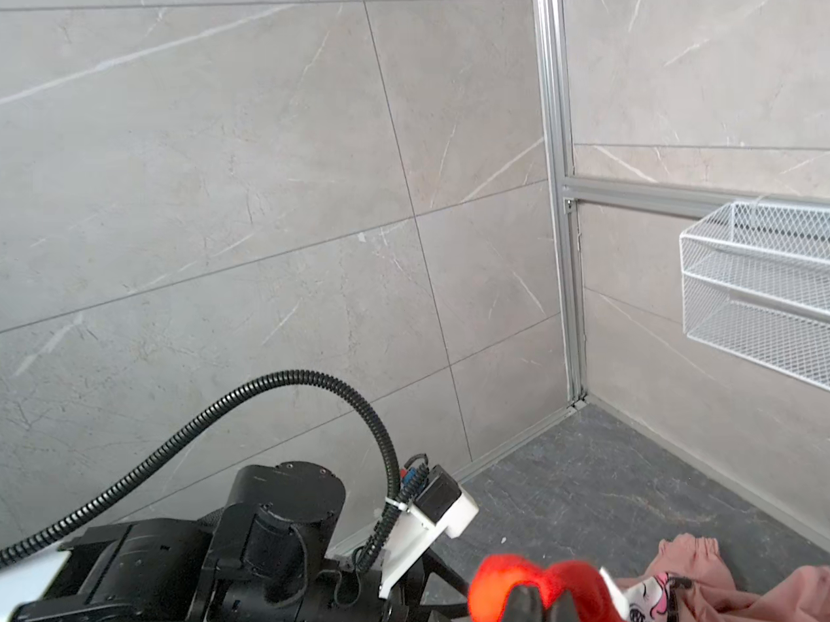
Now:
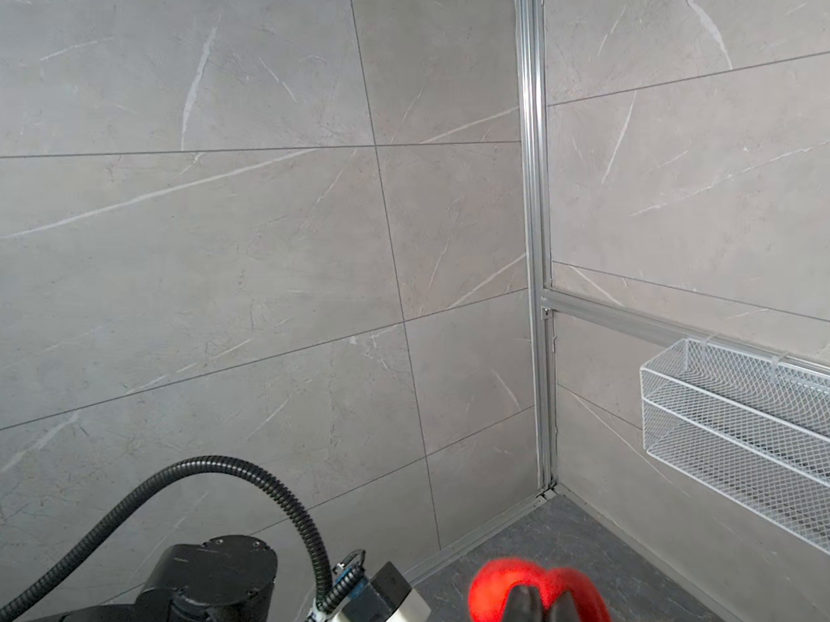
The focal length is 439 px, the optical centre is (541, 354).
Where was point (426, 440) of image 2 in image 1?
[449, 347]
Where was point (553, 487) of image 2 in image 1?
[583, 397]
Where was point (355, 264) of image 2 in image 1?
[355, 148]
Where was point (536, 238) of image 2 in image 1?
[554, 118]
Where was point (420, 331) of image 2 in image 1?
[433, 227]
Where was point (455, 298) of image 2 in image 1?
[469, 189]
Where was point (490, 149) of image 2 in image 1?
[497, 7]
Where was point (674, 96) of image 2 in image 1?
out of view
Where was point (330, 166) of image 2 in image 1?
[315, 26]
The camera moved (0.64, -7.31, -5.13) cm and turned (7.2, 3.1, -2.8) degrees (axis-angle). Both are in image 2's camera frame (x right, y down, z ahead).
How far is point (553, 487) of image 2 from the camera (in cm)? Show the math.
In image 1: (583, 397)
Lens distortion: small, but non-square pixels can throw off triangulation
Depth: about 103.8 cm
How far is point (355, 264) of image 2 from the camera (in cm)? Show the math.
In image 1: (355, 148)
Lens distortion: small, but non-square pixels can throw off triangulation
Depth: about 66.8 cm
